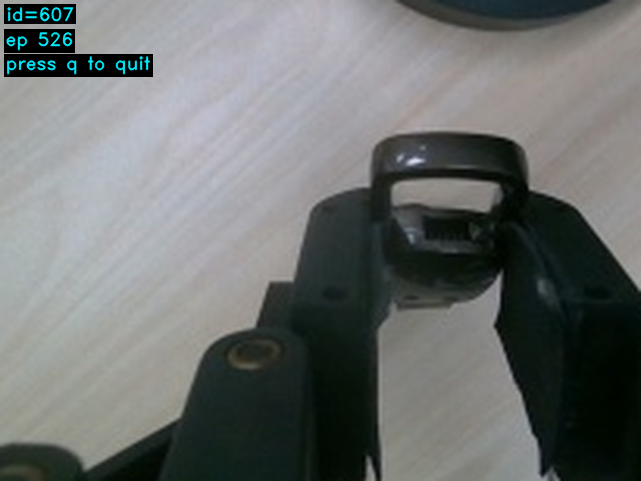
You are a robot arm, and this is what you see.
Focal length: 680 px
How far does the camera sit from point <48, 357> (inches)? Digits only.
10.4
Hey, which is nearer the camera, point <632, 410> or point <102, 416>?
point <632, 410>
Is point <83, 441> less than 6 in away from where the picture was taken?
Nope.
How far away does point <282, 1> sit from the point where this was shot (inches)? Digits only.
9.4
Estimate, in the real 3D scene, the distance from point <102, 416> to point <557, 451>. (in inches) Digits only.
8.7
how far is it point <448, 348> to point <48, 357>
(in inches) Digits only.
5.9
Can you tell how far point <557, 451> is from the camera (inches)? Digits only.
3.1
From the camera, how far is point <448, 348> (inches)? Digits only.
10.1
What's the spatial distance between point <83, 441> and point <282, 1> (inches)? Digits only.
7.1
